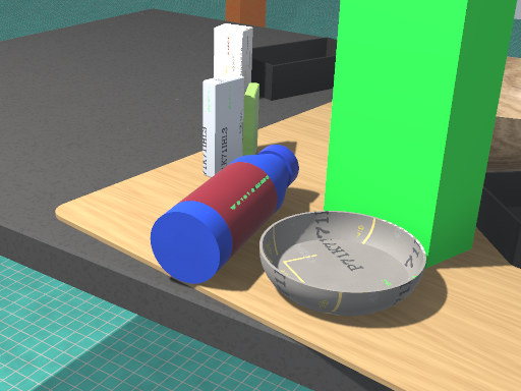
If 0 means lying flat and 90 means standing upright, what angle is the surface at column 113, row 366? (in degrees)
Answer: 0
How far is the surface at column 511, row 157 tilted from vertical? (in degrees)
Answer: 34
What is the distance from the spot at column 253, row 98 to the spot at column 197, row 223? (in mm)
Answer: 175
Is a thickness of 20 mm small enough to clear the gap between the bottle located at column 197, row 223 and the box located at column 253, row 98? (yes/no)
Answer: yes
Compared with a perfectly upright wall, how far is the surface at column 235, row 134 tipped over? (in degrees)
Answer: 0
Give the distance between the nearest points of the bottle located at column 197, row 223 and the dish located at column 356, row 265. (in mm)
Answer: 9
